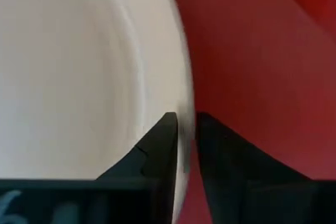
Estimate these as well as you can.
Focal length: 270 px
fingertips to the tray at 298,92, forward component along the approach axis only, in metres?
about 0.023 metres
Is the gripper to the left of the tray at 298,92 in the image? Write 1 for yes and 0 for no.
1
